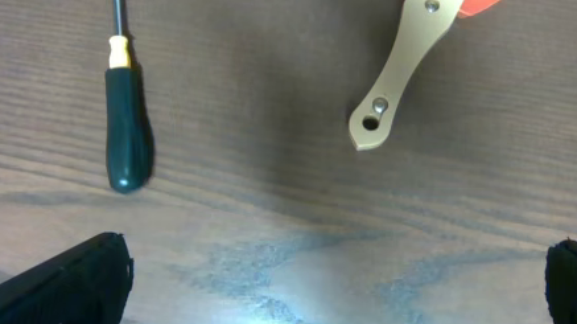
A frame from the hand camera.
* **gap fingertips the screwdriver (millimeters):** 203
